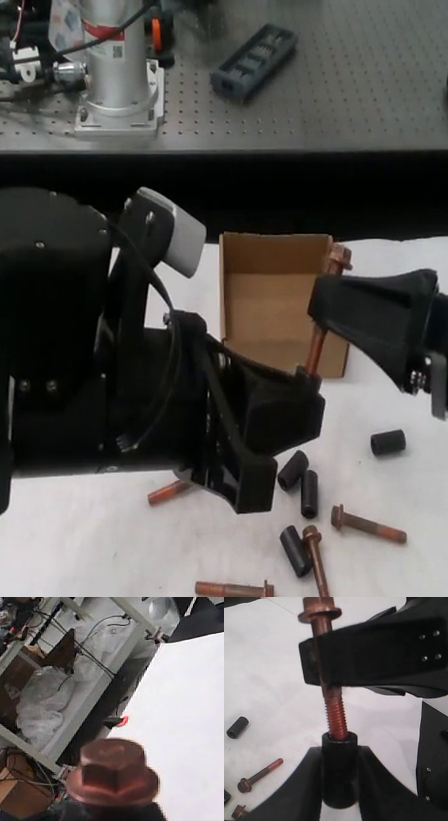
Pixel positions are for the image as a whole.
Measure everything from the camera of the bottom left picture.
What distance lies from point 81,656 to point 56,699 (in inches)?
14.99

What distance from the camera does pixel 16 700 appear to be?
2.932 meters

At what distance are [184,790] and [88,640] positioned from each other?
2.725 m

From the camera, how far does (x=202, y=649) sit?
2.346 ft

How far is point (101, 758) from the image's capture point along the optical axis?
10.0cm

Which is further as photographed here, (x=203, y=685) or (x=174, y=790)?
(x=203, y=685)

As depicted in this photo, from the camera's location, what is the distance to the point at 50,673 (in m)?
2.977

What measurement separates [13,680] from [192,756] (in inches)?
97.53

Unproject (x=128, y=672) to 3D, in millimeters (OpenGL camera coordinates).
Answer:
(95, 210, -2814)

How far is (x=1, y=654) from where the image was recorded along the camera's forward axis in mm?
2581

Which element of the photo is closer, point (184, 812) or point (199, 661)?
point (184, 812)

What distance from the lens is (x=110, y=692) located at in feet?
9.332

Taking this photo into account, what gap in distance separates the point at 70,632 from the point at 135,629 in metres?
0.455

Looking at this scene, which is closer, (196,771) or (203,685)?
(196,771)

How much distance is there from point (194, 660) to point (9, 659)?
1.938m

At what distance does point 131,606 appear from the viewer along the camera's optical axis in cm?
276.5

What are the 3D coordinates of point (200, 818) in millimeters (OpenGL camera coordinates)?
(89, -111, -503)

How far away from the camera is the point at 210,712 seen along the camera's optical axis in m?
0.602

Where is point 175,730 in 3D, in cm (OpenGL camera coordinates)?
(8.3, -2.8, -64.0)

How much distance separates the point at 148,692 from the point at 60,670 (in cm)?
227.1

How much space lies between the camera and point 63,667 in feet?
10.131
